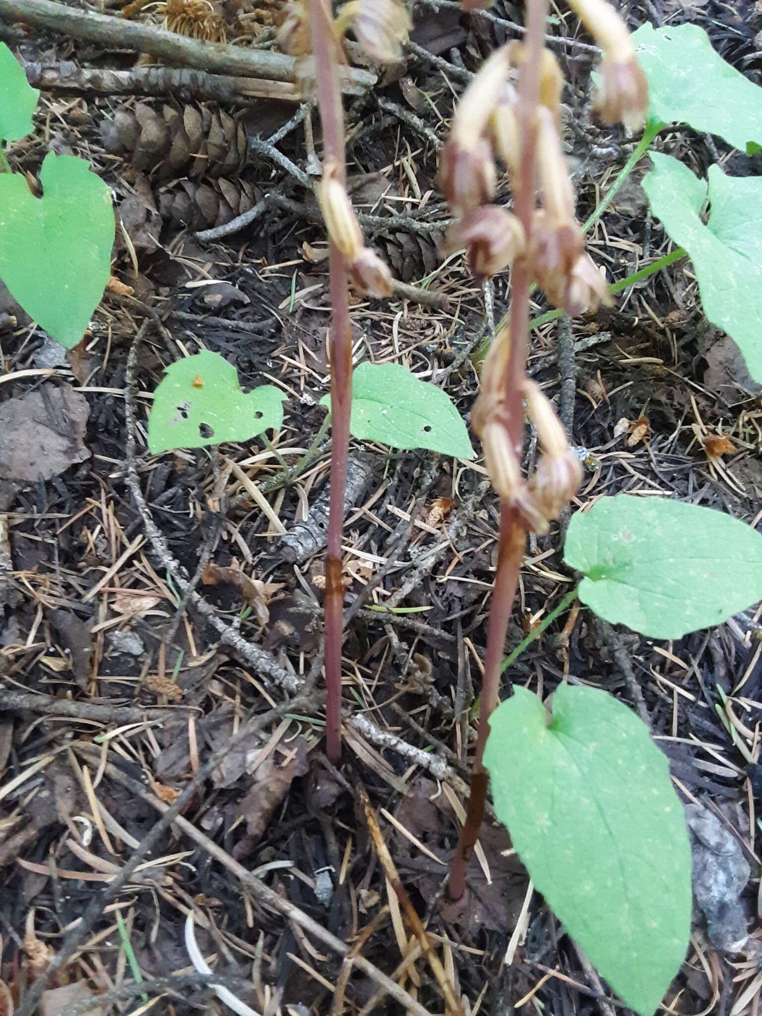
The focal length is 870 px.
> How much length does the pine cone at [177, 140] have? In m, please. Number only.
0.046
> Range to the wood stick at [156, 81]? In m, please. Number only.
0.282
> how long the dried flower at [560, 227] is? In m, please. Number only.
0.033
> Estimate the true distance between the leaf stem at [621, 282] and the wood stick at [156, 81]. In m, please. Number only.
0.163
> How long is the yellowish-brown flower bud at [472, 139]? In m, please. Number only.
0.027
